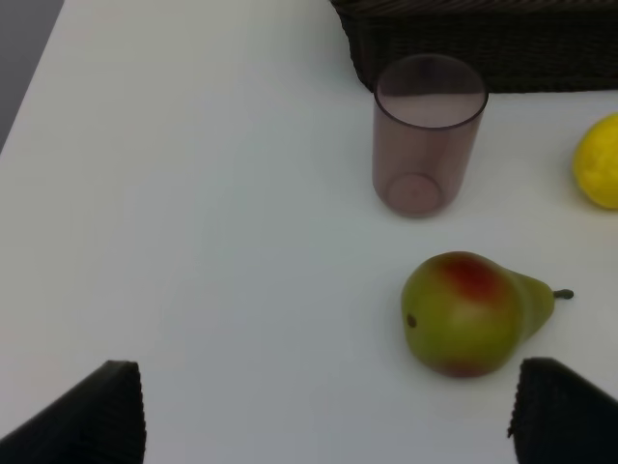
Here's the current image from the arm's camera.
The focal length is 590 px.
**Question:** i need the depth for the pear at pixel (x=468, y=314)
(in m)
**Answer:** 0.275m

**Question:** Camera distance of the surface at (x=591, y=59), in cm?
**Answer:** 39.2cm

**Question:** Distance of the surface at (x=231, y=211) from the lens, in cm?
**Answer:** 37.9cm

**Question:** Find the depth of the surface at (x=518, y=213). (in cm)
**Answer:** 37.3cm

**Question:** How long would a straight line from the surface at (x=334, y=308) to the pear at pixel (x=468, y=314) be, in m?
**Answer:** 0.087m

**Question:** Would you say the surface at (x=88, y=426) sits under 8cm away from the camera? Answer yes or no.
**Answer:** No

